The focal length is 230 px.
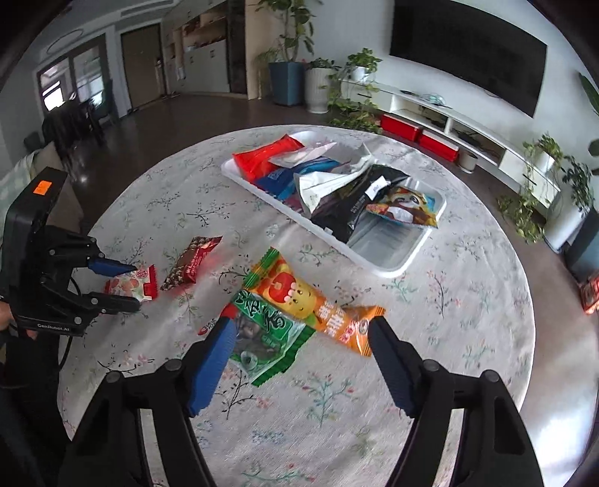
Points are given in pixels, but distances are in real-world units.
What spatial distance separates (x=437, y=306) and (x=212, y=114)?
2.849 meters

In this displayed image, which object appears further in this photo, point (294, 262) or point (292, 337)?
point (294, 262)

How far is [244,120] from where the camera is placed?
1.895 m

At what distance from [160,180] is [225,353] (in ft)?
1.222

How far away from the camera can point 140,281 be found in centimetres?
19.3

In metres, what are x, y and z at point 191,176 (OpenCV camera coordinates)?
(-0.181, -0.140, 0.335)

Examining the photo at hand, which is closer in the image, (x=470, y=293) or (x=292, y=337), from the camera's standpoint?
(x=292, y=337)

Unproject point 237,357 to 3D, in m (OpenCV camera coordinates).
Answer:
(-0.048, 0.074, 0.160)

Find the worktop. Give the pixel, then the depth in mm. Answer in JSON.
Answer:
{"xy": [468, 299], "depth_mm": 206}

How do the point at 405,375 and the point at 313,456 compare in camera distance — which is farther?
the point at 313,456

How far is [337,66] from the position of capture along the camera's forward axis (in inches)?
62.85

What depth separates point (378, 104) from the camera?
151.3cm

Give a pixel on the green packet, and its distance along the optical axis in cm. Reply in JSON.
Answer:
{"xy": [265, 337], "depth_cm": 17.1}

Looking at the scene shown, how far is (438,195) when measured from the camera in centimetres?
27.4

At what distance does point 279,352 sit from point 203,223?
0.187 metres

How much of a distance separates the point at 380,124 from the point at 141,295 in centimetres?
218.1

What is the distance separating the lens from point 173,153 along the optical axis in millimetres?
1566

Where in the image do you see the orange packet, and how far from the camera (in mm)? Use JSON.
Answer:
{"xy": [310, 303], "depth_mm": 175}

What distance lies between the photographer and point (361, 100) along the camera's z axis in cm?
157.6

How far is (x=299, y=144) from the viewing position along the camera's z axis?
339 millimetres
